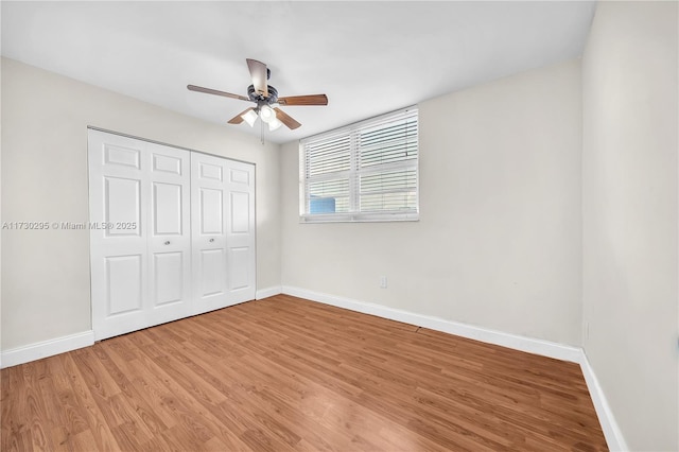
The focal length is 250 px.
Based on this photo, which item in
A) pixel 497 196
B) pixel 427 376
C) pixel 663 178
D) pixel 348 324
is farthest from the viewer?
pixel 348 324

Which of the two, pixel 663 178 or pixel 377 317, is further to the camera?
pixel 377 317

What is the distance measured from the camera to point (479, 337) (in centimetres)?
245

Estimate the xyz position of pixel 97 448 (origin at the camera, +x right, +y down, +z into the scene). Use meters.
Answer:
(-1.22, 1.12, 1.28)

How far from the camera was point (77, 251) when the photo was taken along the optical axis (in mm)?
2383

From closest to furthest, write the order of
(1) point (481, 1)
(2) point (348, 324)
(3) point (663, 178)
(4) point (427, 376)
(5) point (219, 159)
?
(3) point (663, 178), (1) point (481, 1), (4) point (427, 376), (2) point (348, 324), (5) point (219, 159)

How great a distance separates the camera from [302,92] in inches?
101

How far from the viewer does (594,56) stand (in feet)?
5.36

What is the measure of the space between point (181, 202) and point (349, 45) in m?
2.56

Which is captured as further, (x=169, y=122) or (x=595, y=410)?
(x=169, y=122)

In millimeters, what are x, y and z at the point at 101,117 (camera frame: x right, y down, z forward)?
(-2346, -1071, 2512)

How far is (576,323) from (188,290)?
12.9 ft

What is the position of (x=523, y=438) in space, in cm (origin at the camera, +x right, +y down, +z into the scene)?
(95, 110, 132)

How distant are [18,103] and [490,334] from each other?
179 inches

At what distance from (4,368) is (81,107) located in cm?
228

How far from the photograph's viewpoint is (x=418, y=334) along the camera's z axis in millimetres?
2604

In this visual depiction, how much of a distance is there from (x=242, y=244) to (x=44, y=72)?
2.49 m

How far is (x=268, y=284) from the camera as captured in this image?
4082mm

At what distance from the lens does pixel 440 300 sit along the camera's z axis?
2.70m

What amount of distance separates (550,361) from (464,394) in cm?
97

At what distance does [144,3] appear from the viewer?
1.56 metres

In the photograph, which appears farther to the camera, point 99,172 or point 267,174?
point 267,174

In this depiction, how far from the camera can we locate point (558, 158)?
211cm
